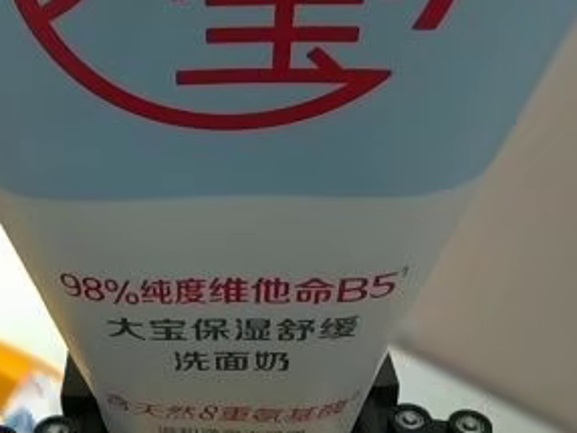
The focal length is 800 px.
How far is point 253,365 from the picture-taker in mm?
127

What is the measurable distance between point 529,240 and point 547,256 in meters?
0.02

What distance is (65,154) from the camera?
0.283 feet

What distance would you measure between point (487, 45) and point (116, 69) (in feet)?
0.12

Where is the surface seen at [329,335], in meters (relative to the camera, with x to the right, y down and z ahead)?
(0.006, 0.018, 0.121)

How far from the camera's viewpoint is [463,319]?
543 millimetres

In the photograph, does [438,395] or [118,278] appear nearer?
[118,278]

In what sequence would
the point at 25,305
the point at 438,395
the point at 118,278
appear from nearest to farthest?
the point at 118,278 → the point at 25,305 → the point at 438,395

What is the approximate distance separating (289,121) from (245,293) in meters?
0.03

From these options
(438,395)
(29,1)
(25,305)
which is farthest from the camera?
(438,395)

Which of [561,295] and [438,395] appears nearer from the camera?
[561,295]

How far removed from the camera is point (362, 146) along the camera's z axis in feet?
0.29

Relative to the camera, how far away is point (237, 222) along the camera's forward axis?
9.7 cm

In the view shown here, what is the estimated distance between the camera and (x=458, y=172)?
9.5 centimetres

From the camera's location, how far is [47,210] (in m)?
0.09

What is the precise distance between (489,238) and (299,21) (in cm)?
43.3

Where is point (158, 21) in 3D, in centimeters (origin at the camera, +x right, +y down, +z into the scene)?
(-1.2, -1.8, 7.3)

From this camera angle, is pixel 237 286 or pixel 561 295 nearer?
pixel 237 286

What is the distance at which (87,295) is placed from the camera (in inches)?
4.33

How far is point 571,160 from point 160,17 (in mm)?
394

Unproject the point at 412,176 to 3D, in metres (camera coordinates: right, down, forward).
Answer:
(0.014, -0.004, 0.093)

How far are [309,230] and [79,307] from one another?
3.8 cm

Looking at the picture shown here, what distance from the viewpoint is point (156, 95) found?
8.1cm
